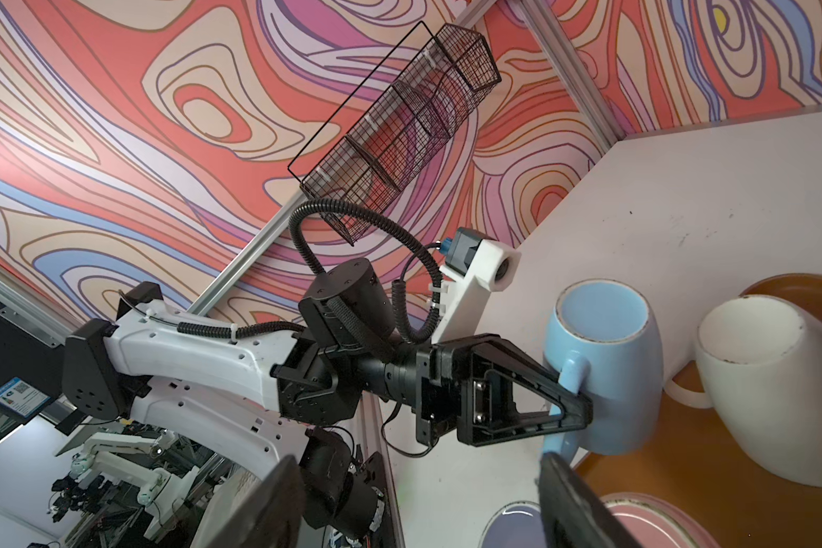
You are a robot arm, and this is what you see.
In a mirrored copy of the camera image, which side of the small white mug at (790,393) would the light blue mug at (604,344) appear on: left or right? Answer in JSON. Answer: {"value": "right"}
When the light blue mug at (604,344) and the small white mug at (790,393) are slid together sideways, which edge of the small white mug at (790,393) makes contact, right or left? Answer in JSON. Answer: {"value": "left"}
